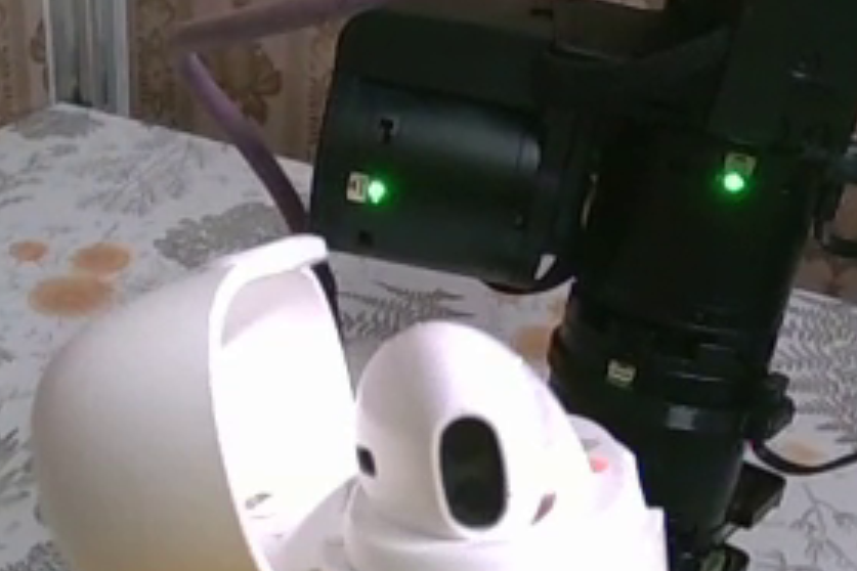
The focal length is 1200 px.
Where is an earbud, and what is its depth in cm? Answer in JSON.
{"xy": [468, 446], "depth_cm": 6.6}
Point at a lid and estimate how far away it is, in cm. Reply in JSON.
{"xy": [195, 415], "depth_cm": 6.7}
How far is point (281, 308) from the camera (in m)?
0.085
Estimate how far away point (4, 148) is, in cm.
73.6
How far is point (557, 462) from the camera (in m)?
0.069
